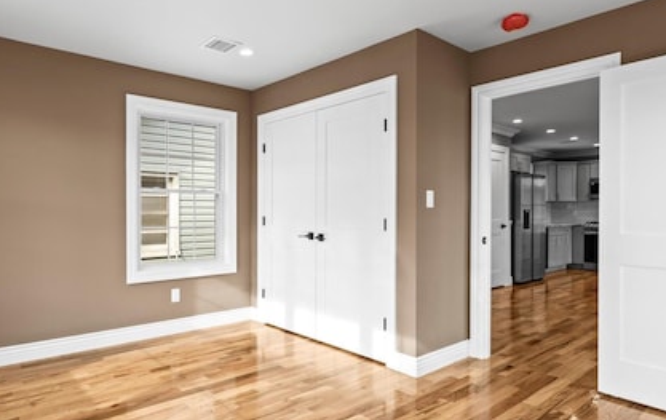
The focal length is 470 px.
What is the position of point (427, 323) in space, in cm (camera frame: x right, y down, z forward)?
(66, 82, 346)

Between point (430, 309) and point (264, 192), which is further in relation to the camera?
point (264, 192)

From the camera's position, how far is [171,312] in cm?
424

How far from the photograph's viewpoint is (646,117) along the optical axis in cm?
291

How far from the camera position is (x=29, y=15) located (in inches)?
115

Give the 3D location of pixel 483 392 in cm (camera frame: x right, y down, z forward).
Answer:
(94, 117, 310)

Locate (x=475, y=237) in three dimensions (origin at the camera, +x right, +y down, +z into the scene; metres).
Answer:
(1.10, 0.22, 3.84)

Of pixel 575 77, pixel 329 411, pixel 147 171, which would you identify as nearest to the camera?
pixel 329 411

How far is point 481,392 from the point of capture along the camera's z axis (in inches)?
122

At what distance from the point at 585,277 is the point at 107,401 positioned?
8.02m

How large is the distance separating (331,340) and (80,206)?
7.80 feet

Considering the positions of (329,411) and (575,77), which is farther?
(575,77)

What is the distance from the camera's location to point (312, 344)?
4073 mm

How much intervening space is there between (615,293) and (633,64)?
136 cm

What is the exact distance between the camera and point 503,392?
311 centimetres

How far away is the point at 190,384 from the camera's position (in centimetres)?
304

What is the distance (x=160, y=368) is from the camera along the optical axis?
3333 millimetres

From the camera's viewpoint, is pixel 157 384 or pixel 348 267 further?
pixel 348 267

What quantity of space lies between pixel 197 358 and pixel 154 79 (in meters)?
2.48

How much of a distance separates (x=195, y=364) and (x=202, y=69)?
2.54 metres

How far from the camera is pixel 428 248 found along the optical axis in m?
3.49

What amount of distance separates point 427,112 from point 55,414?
3065 mm

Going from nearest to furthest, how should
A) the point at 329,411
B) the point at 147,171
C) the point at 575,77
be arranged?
1. the point at 329,411
2. the point at 575,77
3. the point at 147,171
